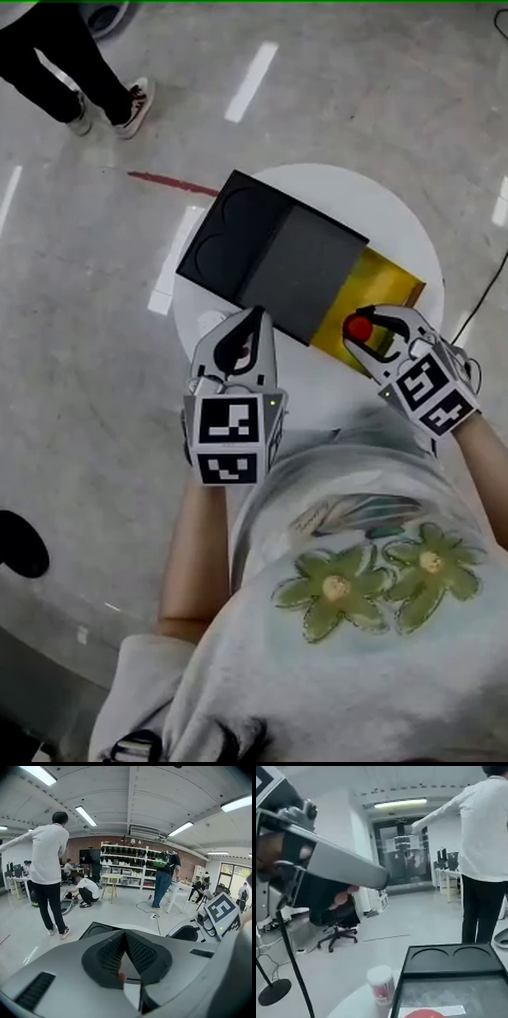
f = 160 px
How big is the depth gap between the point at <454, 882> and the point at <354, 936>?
By about 1640 mm.
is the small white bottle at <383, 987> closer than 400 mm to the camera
yes
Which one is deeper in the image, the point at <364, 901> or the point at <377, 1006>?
The point at <364, 901>, I'd say.
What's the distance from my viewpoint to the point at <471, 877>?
990 mm from the camera.
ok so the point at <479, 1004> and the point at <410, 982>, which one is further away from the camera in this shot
The point at <410, 982> is further away.
